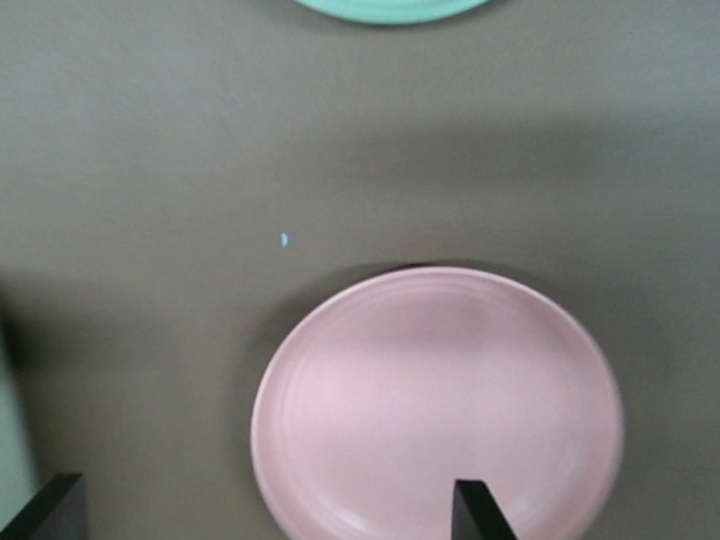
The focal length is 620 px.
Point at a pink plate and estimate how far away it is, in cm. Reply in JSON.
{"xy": [435, 376], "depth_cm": 35.0}
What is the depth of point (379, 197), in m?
0.327
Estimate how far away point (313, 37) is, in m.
0.308
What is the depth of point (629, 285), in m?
0.333
